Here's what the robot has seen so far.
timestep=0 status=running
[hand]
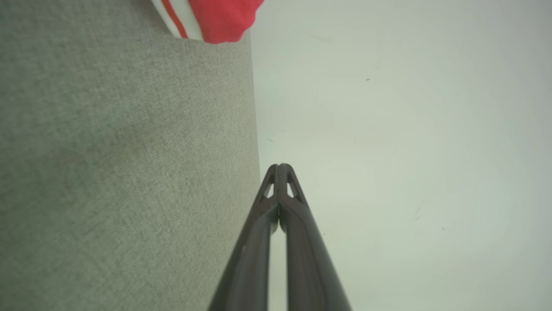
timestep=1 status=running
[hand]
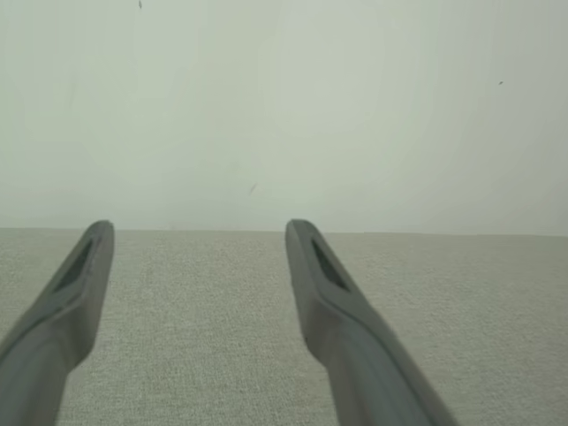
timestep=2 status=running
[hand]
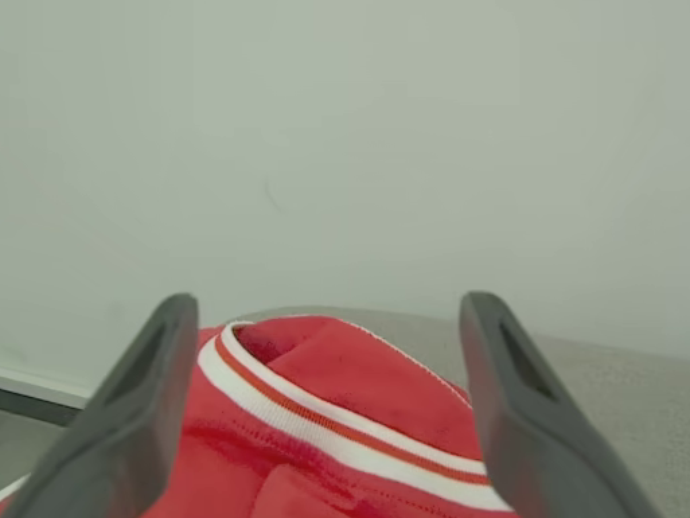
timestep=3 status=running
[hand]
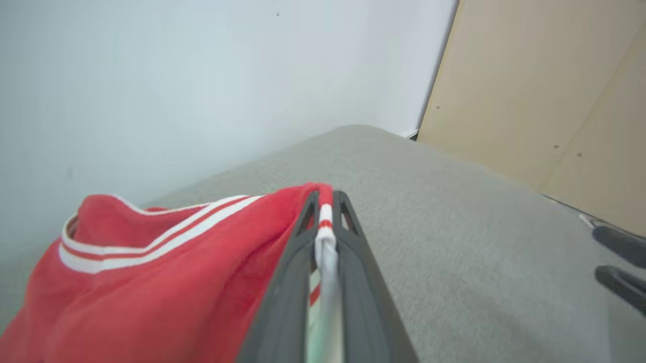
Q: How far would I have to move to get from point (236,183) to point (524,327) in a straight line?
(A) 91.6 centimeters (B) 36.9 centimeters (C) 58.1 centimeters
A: B
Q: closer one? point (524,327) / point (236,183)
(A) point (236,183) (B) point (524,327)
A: B
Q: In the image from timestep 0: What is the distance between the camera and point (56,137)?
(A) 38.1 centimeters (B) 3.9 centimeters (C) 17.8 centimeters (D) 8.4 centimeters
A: D
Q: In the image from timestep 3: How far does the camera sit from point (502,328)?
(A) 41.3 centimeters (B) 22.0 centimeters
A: B
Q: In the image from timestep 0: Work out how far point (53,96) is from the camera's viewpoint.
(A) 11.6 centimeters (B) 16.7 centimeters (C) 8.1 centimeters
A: C
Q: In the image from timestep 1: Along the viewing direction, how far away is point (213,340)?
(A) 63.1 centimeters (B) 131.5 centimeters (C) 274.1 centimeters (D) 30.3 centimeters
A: D
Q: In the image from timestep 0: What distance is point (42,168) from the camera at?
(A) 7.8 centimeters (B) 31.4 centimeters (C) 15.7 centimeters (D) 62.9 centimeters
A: A
